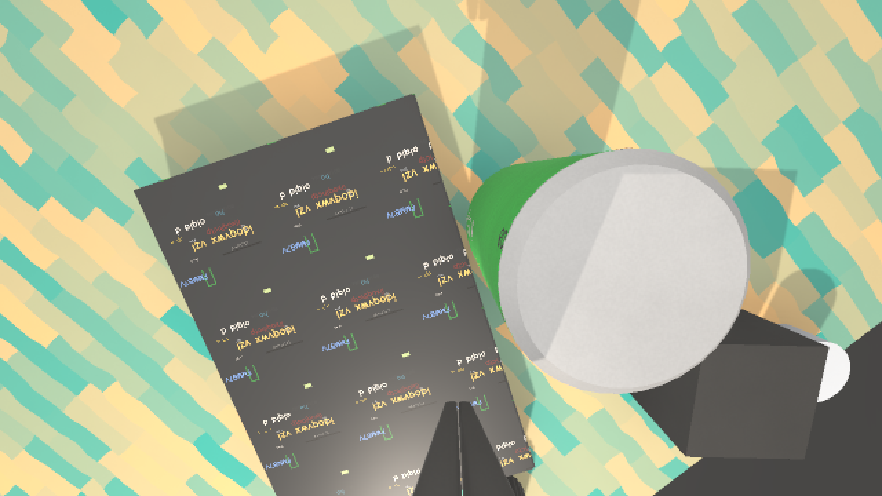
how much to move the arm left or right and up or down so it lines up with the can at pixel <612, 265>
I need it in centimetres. Correction is 3.7 centimeters to the right and 5.4 centimeters up.
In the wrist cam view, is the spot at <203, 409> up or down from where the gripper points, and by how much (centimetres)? Shift 8.7 centimeters down to line up.
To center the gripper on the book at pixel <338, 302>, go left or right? Left for the book at pixel <338, 302>.
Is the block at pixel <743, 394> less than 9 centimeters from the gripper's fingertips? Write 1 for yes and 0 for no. 0
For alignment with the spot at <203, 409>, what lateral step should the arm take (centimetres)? My estimate is 14.8 centimeters to the left.
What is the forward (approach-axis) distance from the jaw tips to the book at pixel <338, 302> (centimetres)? 7.7 centimeters more.
